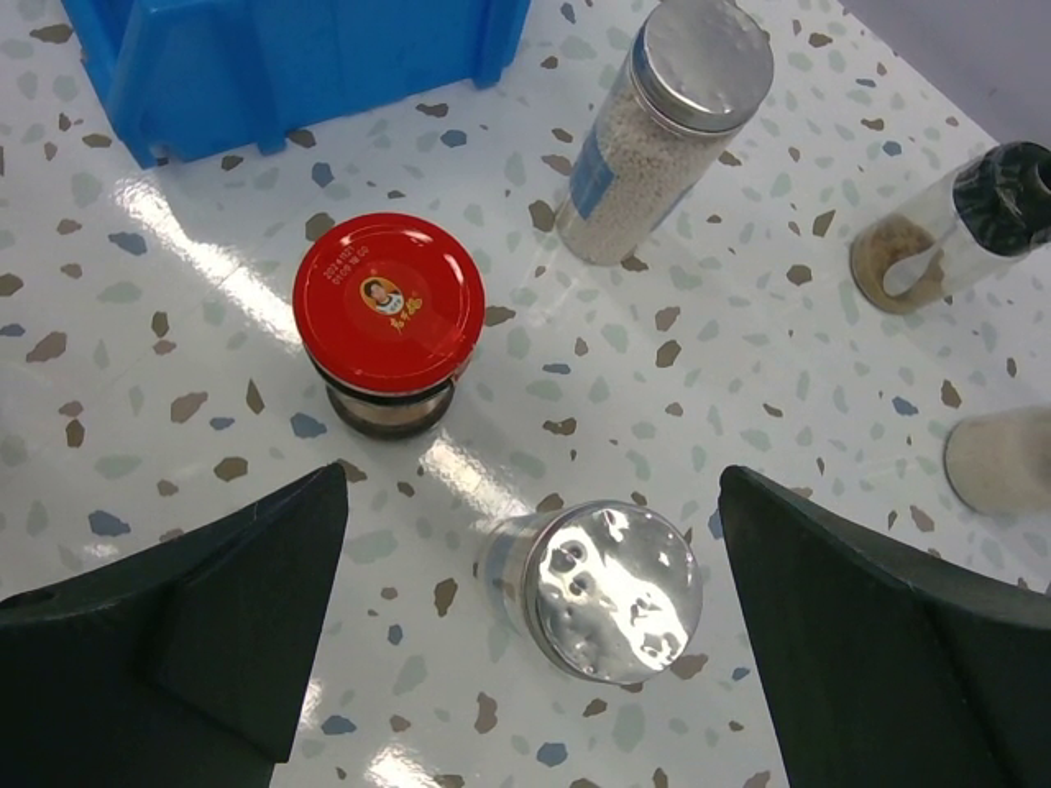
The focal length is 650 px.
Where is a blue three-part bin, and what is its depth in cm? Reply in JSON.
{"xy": [194, 77], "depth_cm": 29.3}
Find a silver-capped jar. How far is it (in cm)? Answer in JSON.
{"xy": [695, 77], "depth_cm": 25.3}
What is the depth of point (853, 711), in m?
0.085
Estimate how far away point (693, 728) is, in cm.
35.0
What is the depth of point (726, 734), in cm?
35.3
